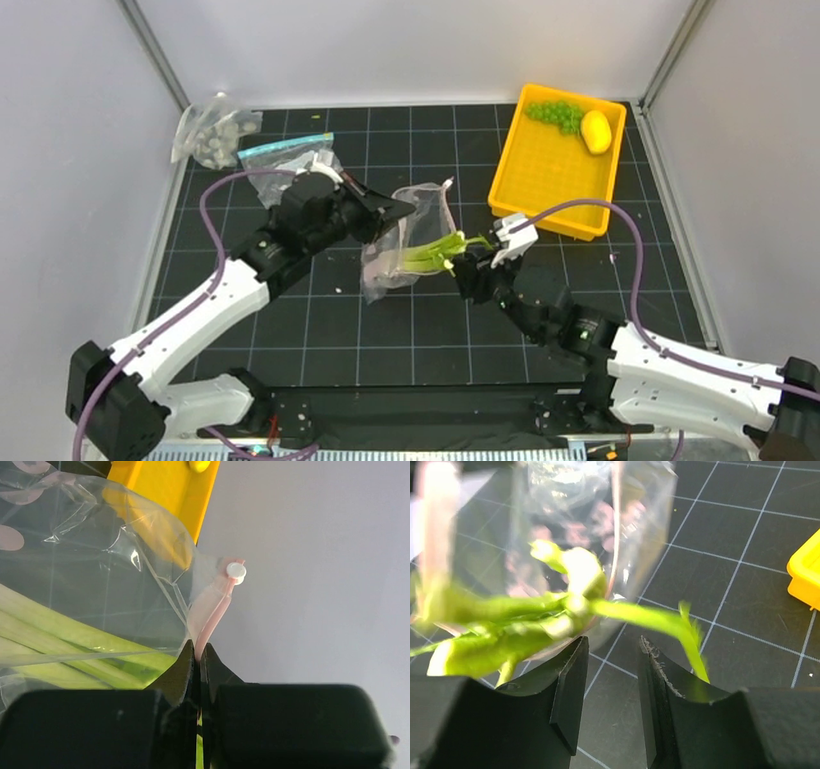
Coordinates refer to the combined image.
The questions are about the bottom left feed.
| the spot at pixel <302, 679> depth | 0.702 meters. |
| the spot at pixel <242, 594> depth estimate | 0.746 meters. |
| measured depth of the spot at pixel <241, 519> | 0.738 meters. |
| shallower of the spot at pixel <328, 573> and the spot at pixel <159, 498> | The spot at pixel <159, 498>. |
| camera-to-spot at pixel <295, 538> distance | 0.690 meters. |
